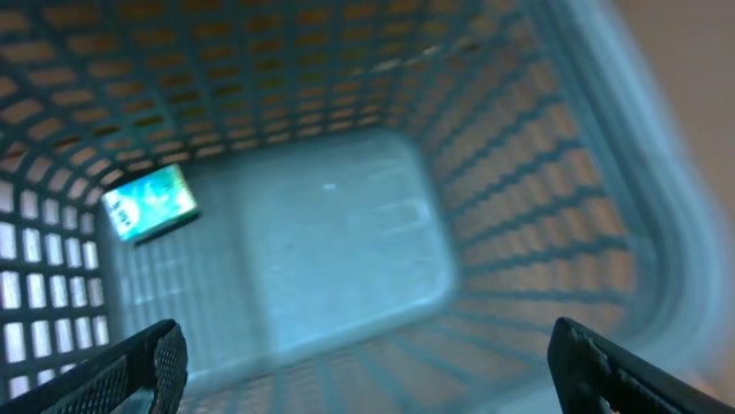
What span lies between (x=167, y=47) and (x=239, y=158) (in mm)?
169

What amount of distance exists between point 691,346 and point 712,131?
34.0 cm

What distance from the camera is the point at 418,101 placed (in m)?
0.397

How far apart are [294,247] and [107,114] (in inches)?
8.08

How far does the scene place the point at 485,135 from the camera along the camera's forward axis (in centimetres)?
32.7

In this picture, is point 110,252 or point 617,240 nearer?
point 617,240

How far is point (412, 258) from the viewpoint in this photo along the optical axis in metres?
0.419

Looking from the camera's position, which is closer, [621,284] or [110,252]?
[621,284]

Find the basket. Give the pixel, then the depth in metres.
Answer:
(643,230), 0.205 metres

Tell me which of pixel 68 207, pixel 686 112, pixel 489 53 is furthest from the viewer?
pixel 686 112

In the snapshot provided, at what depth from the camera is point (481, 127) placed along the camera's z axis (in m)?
0.328

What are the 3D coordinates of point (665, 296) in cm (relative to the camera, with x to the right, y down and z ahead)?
(15.3, 4.5, 19.0)

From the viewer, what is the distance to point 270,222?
0.406m

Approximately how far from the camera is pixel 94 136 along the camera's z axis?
1.026ft

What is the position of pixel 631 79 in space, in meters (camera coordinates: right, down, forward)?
(0.142, -0.069, 0.200)

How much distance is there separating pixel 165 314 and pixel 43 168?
16.5 centimetres

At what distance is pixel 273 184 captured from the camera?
417 mm

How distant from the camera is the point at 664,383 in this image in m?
0.062
